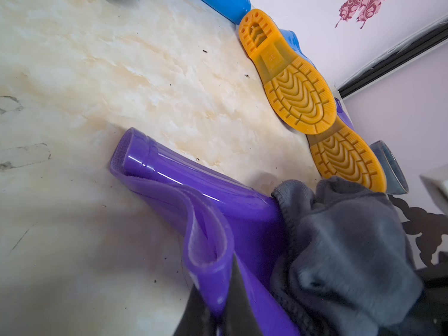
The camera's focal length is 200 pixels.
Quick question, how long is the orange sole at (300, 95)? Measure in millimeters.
The overall length of the orange sole at (300, 95) works out to 236 mm.
